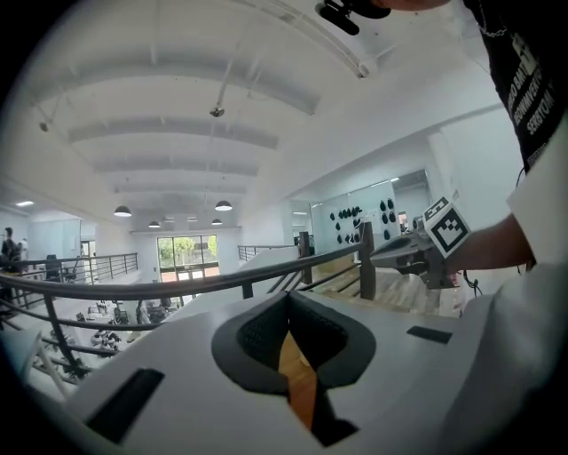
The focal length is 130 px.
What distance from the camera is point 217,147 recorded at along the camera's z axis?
3038mm

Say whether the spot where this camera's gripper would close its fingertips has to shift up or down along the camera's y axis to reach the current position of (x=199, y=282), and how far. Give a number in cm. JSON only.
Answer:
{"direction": "down", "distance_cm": 23.4}

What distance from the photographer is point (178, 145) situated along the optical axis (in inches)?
99.05

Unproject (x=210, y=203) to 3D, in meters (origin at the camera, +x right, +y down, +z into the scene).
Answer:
(-3.392, -1.059, 5.550)

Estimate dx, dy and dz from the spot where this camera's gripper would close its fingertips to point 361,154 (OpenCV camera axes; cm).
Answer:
(105.5, -106.9, 149.1)

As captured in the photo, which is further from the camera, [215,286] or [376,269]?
[376,269]

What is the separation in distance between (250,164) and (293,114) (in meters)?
2.314

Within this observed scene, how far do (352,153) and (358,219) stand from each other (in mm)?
2338

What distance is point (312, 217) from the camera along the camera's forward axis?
4.551 meters

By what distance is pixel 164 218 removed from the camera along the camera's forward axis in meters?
4.498

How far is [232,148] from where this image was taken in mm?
3224

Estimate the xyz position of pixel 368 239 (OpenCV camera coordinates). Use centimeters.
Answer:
(111.3, 17.5, 162.9)

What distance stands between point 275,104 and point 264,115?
1.292 ft

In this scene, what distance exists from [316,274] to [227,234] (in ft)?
14.312

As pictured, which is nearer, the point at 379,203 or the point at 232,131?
the point at 232,131

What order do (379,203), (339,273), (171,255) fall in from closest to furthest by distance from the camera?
(339,273), (379,203), (171,255)

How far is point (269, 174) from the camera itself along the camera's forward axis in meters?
3.817

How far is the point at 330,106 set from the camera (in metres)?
1.864

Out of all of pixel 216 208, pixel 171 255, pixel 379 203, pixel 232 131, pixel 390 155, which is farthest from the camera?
pixel 171 255

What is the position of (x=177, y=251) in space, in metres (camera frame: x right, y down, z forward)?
(-4.873, 1.104, 4.990)

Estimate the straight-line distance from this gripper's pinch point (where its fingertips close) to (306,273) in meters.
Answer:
2.798

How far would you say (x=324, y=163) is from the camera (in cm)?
217.0

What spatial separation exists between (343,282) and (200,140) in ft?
16.337

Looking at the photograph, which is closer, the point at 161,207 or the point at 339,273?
the point at 339,273

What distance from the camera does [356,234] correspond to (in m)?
3.652

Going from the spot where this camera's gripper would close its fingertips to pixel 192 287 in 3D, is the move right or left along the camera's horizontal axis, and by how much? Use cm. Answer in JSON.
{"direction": "left", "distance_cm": 48.4}

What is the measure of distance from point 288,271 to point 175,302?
25.201 feet
